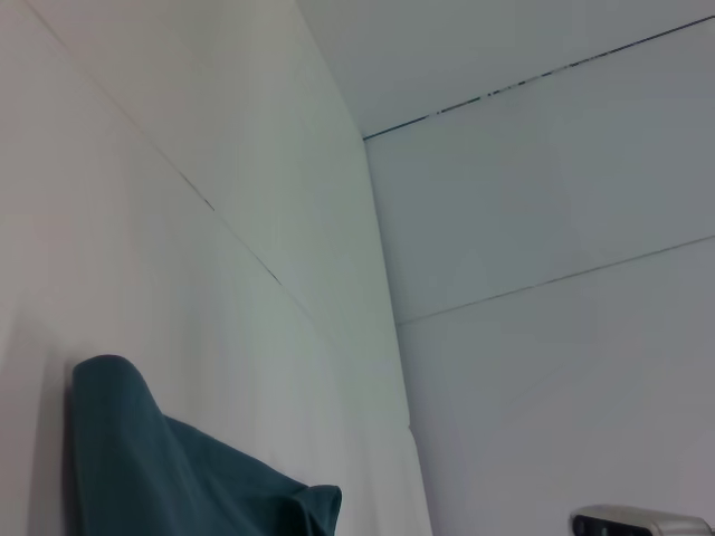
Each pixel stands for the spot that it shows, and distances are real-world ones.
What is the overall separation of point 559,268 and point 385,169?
0.369 meters

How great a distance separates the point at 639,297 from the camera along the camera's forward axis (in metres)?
0.996

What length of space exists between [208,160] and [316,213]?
278 mm

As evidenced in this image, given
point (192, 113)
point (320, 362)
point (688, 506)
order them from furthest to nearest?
point (688, 506) → point (320, 362) → point (192, 113)

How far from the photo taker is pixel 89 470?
287 mm

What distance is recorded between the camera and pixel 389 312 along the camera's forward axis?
1080 mm

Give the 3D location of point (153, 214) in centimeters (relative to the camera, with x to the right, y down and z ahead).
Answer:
(-12.2, -3.6, 42.3)

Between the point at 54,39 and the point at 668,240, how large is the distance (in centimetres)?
90.8

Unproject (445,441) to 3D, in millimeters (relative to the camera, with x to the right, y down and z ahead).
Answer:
(138, 246, 991)

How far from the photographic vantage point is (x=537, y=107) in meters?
1.198

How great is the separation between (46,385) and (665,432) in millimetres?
837

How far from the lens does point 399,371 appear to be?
3.354 ft

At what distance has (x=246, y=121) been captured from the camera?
0.652 metres

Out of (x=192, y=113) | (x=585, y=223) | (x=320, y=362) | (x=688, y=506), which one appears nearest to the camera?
(x=192, y=113)

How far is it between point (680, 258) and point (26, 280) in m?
0.941

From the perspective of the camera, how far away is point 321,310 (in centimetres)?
71.2

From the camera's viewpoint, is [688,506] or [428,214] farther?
[428,214]

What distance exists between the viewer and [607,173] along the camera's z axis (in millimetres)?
1101

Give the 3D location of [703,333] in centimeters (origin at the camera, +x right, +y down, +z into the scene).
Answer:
(48.6, 8.4, 94.7)

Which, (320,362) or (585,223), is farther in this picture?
(585,223)

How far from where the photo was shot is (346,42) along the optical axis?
3.624ft

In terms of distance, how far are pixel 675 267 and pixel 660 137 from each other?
0.231 meters

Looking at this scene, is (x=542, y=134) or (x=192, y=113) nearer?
(x=192, y=113)
